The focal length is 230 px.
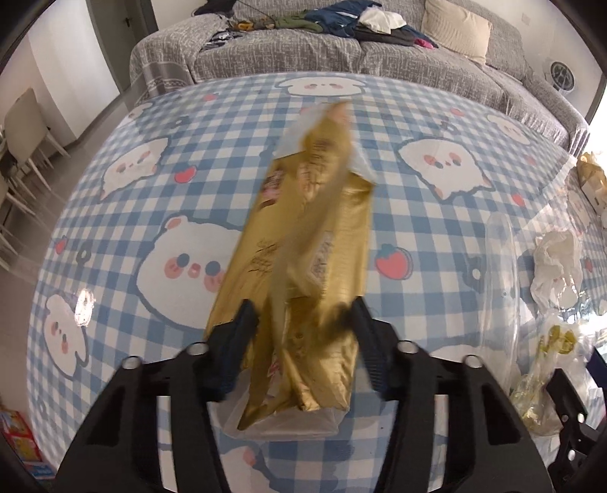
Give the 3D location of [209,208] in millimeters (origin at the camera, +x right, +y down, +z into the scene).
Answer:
(-70, -31, 167)

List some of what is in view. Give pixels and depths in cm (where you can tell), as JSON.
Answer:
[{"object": "blue checked tablecloth", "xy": [152, 190], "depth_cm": 18.2}, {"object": "crumpled gold foil wrapper", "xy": [304, 266]}]

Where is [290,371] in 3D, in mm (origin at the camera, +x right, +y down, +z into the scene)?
(-5, 48, 83)

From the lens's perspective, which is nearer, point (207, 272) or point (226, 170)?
point (207, 272)

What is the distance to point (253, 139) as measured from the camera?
0.203 meters

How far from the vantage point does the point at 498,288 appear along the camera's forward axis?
128 mm

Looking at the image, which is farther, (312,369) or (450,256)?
(450,256)

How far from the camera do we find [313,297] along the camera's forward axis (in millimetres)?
99

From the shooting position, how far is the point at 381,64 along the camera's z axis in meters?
0.579

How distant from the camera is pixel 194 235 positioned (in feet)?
0.514

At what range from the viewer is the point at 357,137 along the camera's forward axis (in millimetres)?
200

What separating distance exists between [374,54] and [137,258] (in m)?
0.867

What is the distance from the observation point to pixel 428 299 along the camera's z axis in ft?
0.426

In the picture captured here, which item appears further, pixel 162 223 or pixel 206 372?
pixel 162 223

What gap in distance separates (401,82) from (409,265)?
0.316 meters

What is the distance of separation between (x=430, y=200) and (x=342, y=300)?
0.389 ft

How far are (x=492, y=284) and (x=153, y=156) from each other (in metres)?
0.343

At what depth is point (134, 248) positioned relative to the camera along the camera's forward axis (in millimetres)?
154
